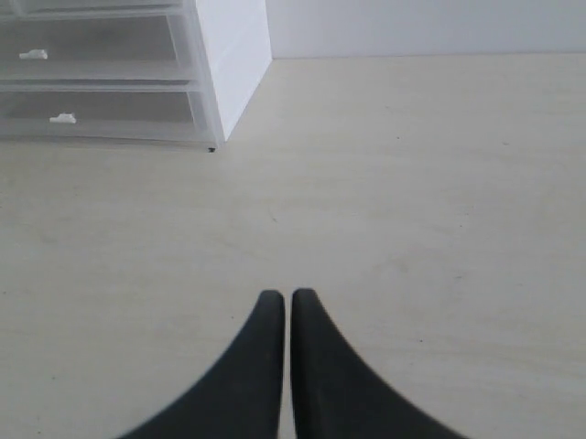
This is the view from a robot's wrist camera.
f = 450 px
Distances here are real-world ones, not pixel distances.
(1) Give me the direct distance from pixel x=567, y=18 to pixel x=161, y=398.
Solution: As the crow flies, pixel x=567, y=18 to pixel x=161, y=398 is 61.6 centimetres.
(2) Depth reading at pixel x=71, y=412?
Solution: The distance from the camera to pixel x=71, y=412 is 27.6 centimetres.
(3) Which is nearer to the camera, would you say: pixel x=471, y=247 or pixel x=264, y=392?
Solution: Of pixel x=471, y=247 and pixel x=264, y=392, the shallower in depth is pixel x=264, y=392.
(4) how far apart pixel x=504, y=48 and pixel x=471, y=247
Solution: A straight line from pixel x=504, y=48 to pixel x=471, y=247 would be 37.7 centimetres long.
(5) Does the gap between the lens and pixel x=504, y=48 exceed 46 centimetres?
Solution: yes
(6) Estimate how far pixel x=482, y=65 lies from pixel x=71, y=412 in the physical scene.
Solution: The actual distance between pixel x=71, y=412 and pixel x=482, y=65 is close to 58.0 centimetres.
